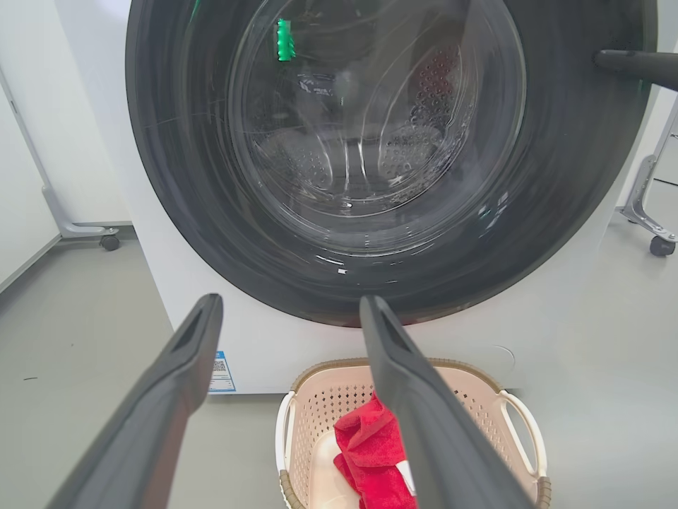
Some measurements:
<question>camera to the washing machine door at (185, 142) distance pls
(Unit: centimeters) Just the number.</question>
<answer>33.6</answer>
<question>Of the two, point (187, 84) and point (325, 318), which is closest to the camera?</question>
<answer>point (187, 84)</answer>
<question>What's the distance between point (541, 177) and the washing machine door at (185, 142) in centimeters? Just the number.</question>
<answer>35.3</answer>
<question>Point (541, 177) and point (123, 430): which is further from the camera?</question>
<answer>point (541, 177)</answer>
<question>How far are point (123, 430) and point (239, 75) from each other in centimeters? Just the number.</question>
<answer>36.1</answer>
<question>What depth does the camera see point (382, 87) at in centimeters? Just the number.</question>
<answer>37.1</answer>
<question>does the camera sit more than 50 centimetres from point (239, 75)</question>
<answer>Nope.</answer>
